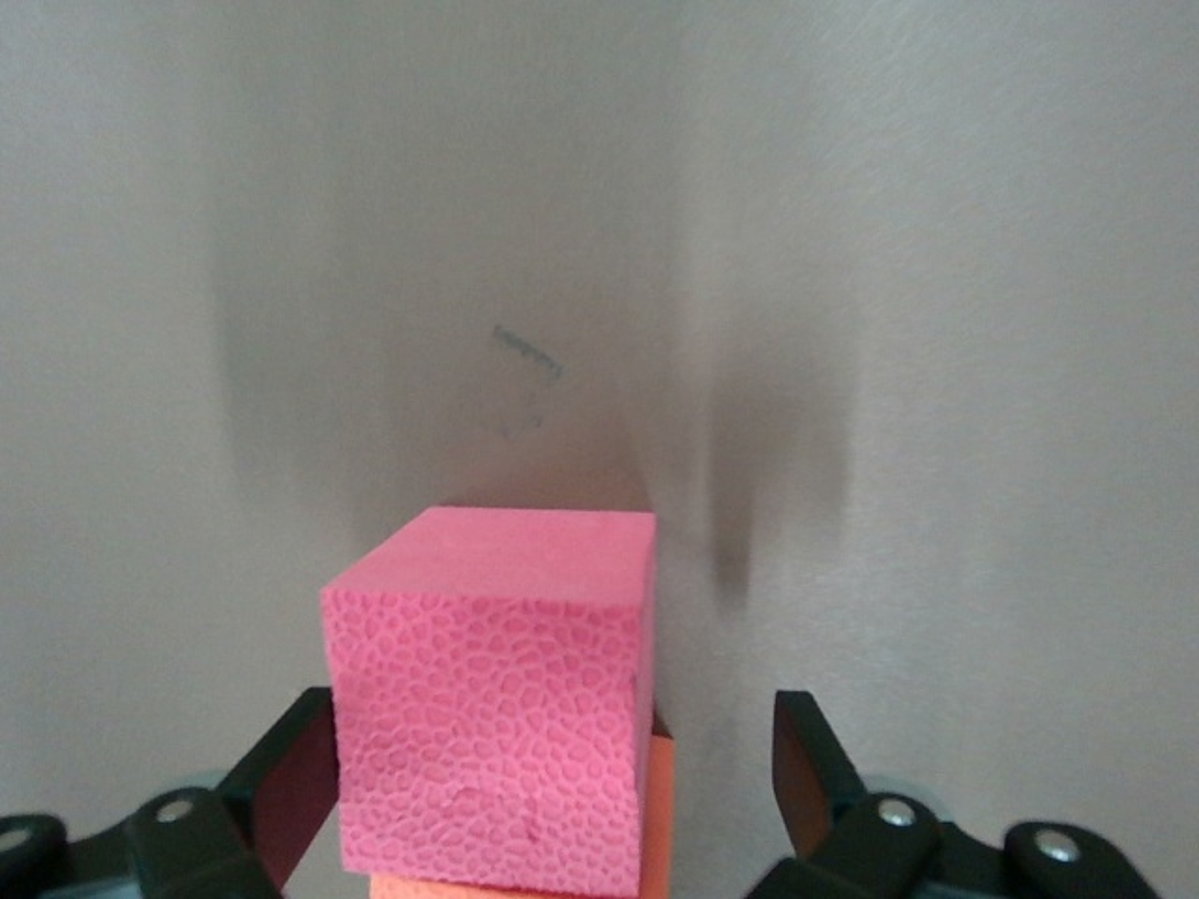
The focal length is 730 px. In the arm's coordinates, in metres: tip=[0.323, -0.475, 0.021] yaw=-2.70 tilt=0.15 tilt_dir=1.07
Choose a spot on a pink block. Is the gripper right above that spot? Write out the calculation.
Pink block: pixel (489, 637)
Going straight down, the gripper lands at: (559, 731)
Offset right in the picture ≈ -0.006 m
Offset up in the picture ≈ 0.037 m
Picture right, in the arm's axes = (cos(yaw), sin(yaw)) = (cos(-2.70), sin(-2.70)) = (-0.904, -0.427)
Picture up, in the arm's axes = (-sin(yaw), cos(yaw)) = (0.427, -0.904)
Move = offset right × picture right + offset up × picture up = -0.006 × (-0.904, -0.427) + 0.037 × (0.427, -0.904) = (0.021, -0.031) m
Goal = tip + move = (0.323, -0.475) + (0.021, -0.031) = (0.344, -0.506) m
Length of the move = √(0.021² + (-0.031)²) = 0.037 m
Lined up (within 0.02 m)? 0.037 ≥ 0.02, so no
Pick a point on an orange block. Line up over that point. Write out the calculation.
Orange block: pixel (660, 791)
Going straight down, the gripper lands at: (559, 731)
Offset right in the picture ≈ 0.022 m
Offset up in the picture ≈ -0.025 m
Picture right, in the arm's axes = (cos(yaw), sin(yaw)) = (cos(-2.70), sin(-2.70)) = (-0.904, -0.427)
Picture up, in the arm's axes = (-sin(yaw), cos(yaw)) = (0.427, -0.904)
Move = offset right × picture right + offset up × picture up = 0.022 × (-0.904, -0.427) + (-0.025) × (0.427, -0.904) = (-0.031, 0.013) m
Goal = tip + move = (0.323, -0.475) + (-0.031, 0.013) = (0.292, -0.462) m
Length of the move = √((-0.031)² + 0.013²) = 0.034 m
Lined up to begin with (within 0.02 m)? 0.034 ≥ 0.02, so no
